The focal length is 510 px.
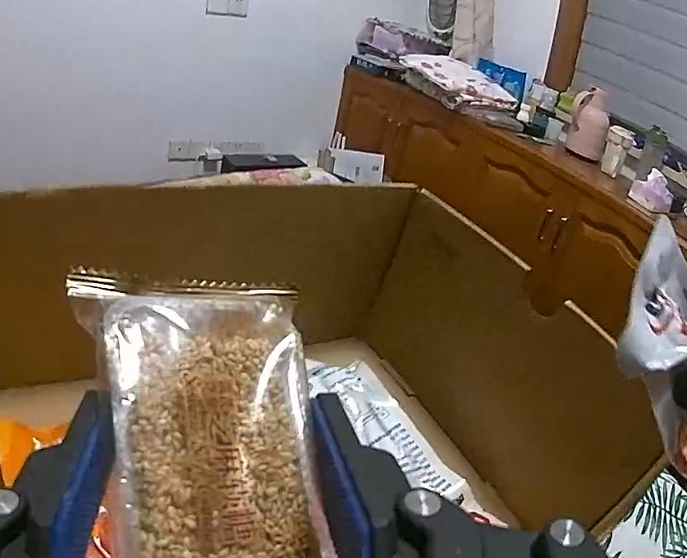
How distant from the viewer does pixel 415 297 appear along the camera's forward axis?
1.134ft

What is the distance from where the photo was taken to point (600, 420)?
235 mm

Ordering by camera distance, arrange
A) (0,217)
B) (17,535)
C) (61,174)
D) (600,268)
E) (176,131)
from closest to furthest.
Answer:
(17,535), (0,217), (600,268), (61,174), (176,131)

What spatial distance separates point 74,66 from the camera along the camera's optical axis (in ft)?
4.847

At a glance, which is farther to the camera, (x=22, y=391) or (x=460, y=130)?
(x=460, y=130)

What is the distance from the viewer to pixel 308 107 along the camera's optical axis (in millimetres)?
2142

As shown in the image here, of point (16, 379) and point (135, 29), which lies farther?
point (135, 29)

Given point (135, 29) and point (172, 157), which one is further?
point (172, 157)

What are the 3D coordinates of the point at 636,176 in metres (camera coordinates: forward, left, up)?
(1.472, -1.014, 0.326)

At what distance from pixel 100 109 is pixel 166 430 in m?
1.863

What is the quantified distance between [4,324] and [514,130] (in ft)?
5.578

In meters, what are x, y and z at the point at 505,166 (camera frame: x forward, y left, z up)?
(1.550, -0.537, 0.353)

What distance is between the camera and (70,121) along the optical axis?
62.11 inches

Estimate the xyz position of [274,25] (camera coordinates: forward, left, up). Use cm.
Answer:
(183.6, 23.0, 101.9)

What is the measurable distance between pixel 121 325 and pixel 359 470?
62 millimetres

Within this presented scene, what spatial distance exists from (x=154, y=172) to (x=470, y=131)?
1.232m

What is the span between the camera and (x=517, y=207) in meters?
1.531

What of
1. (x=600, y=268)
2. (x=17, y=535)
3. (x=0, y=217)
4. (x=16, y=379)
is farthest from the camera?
(x=600, y=268)

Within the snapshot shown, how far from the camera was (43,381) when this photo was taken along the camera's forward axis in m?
0.253

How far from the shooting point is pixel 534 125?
166.1cm

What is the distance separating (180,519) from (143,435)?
20 millimetres

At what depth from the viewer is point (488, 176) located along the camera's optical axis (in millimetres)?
1613
